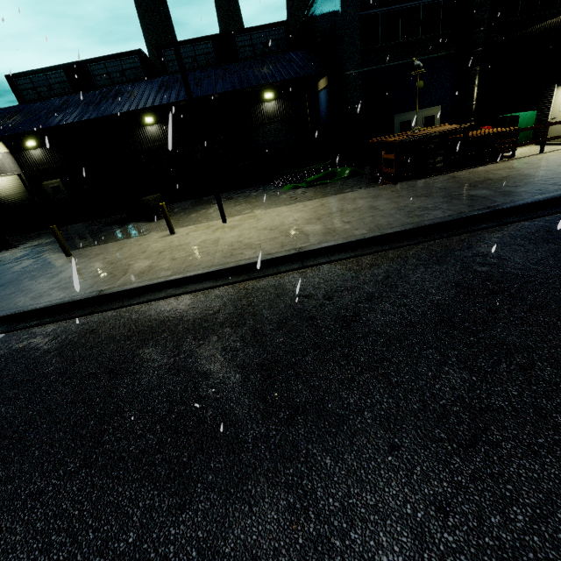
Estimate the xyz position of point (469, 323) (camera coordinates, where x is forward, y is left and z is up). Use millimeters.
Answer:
(4055, -2731, -627)

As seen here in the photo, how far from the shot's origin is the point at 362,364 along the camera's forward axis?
3754 mm

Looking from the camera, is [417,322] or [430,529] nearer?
[430,529]

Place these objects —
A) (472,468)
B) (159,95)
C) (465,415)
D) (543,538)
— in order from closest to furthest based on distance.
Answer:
1. (543,538)
2. (472,468)
3. (465,415)
4. (159,95)

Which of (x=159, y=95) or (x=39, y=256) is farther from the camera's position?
(x=159, y=95)

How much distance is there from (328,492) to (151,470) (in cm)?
187

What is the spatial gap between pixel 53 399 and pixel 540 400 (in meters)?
6.30

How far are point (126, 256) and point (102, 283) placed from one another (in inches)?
82.0

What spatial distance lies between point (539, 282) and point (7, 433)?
8.25m

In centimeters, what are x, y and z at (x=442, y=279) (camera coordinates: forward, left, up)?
(521, -300, 2)

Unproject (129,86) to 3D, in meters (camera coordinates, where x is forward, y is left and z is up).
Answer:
(20.22, 10.90, 14.00)

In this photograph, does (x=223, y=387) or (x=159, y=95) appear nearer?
(x=223, y=387)

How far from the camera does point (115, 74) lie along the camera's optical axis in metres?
23.0

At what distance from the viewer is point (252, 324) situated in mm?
5020

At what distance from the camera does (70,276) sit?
8.52m

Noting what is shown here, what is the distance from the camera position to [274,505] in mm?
2500

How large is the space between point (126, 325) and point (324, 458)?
4.79 meters

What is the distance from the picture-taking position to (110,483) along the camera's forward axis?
2943mm

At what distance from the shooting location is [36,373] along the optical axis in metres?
4.89

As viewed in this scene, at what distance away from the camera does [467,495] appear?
2.31 metres

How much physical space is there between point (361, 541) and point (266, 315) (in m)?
3.45

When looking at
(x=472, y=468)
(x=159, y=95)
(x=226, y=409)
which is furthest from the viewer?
(x=159, y=95)

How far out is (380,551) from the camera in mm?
2109
